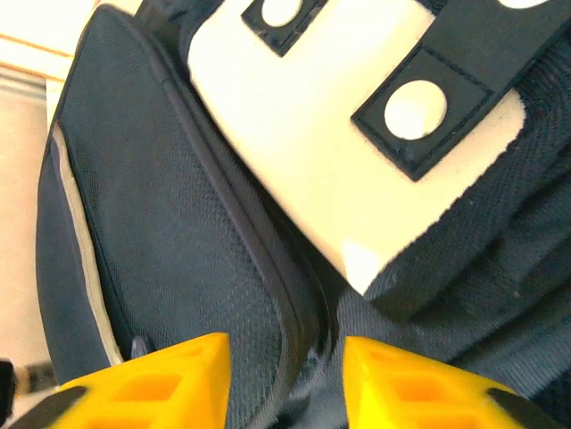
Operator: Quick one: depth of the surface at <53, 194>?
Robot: 22.5 cm
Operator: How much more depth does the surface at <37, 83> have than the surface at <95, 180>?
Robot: 44.6 cm
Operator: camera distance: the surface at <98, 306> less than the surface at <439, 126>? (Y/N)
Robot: N
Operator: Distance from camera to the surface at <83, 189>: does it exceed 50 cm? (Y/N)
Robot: N
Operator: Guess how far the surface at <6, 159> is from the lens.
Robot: 61.4 cm
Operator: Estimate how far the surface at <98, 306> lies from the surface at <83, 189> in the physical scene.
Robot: 7.2 cm
